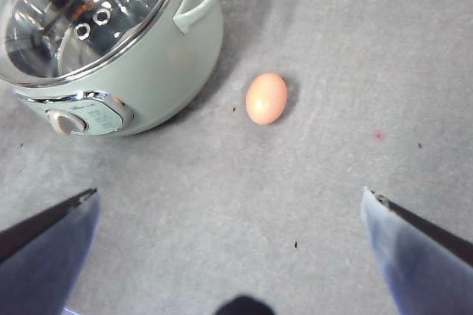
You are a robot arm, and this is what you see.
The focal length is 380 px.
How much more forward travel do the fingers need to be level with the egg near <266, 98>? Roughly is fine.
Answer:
11in or so.
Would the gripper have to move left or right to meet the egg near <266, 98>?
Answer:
Right, no doubt.
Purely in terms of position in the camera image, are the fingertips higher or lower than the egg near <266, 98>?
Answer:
The fingertips are lower in the camera image.
